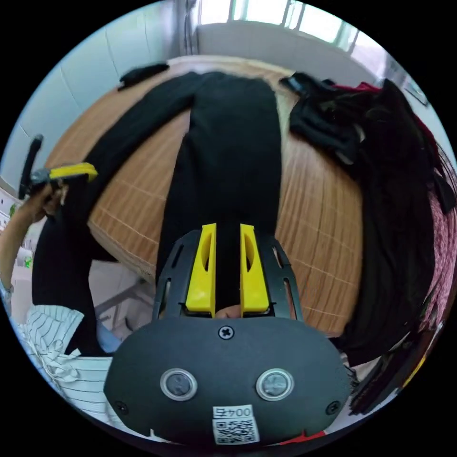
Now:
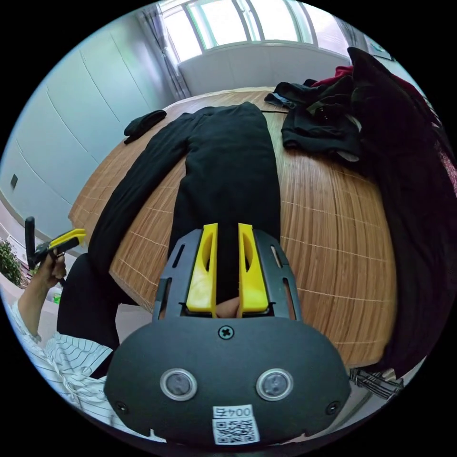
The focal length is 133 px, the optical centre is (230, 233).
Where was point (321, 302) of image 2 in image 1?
[301, 270]
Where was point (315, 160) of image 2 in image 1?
[315, 150]
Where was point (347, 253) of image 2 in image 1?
[326, 235]
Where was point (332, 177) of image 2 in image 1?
[326, 169]
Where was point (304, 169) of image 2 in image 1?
[303, 154]
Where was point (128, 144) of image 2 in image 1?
[121, 91]
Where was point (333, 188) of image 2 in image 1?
[325, 179]
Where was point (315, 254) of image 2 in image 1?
[301, 229]
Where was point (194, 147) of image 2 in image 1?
[201, 105]
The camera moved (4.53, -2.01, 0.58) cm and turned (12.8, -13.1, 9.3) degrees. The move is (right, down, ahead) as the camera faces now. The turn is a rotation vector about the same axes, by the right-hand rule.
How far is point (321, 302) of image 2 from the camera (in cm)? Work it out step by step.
In image 1: (301, 270)
Lens distortion: too large to triangulate
Depth by eye ≈ 15.3 cm
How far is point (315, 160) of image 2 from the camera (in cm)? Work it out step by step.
In image 1: (315, 150)
Lens distortion: too large to triangulate
Depth by eye ≈ 27.2 cm
